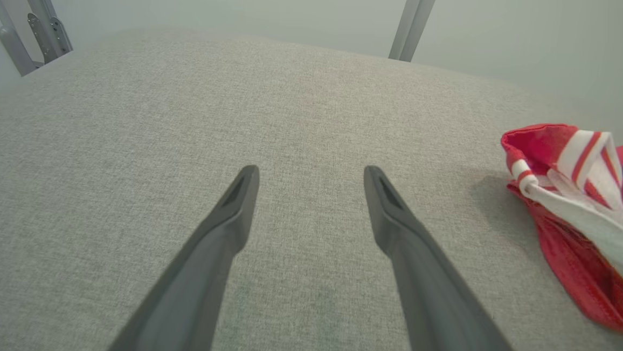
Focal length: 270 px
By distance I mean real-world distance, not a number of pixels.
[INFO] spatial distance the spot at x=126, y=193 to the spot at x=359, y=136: 19 centimetres
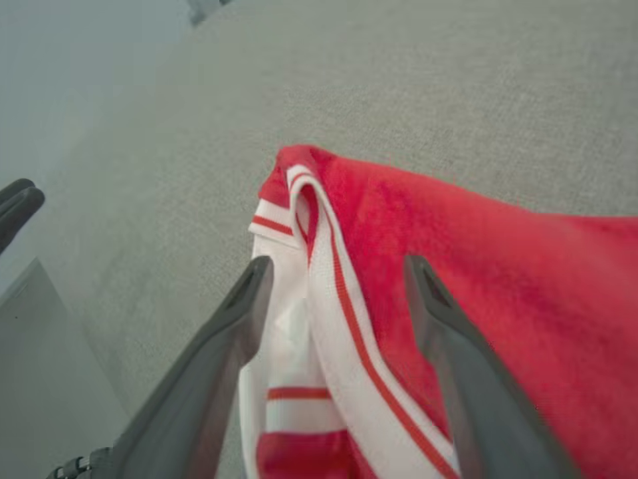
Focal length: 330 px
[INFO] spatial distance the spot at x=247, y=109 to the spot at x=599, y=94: 25 centimetres
